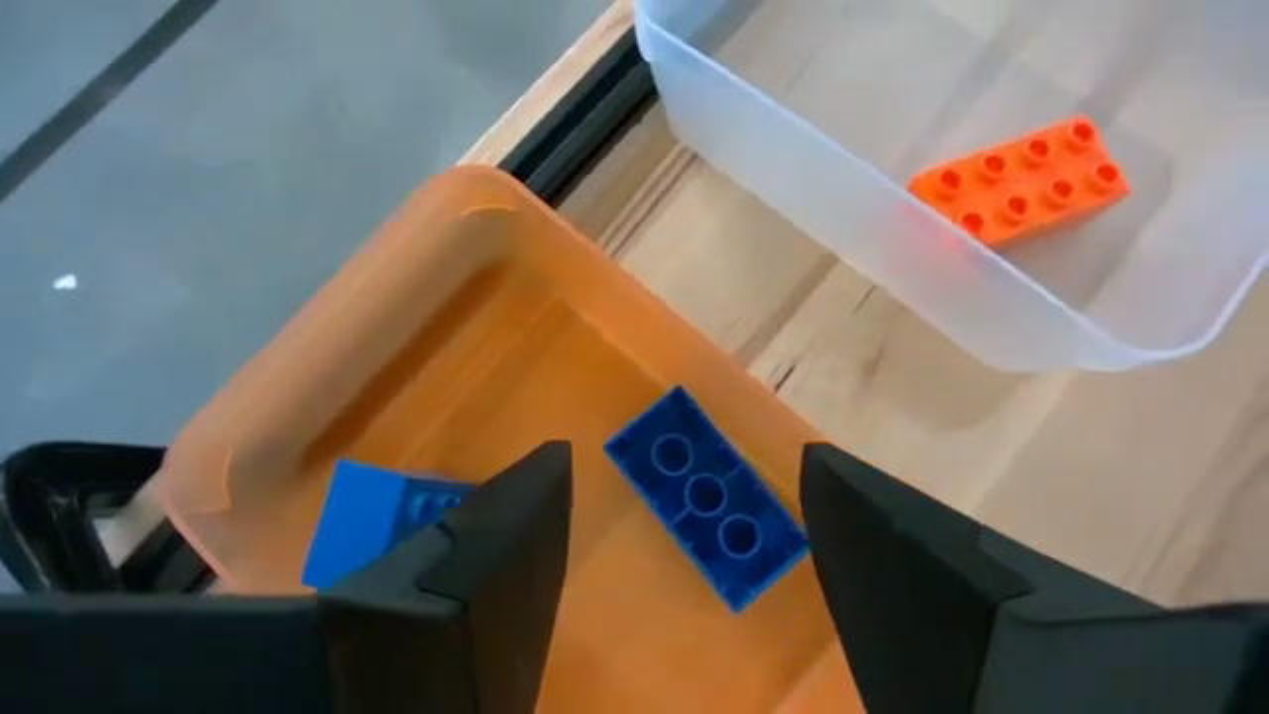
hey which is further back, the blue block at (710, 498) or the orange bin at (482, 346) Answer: the orange bin
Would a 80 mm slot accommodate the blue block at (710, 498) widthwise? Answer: yes
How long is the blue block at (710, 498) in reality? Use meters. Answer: 0.064 m
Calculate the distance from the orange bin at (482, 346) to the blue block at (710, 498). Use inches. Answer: 3.9 in
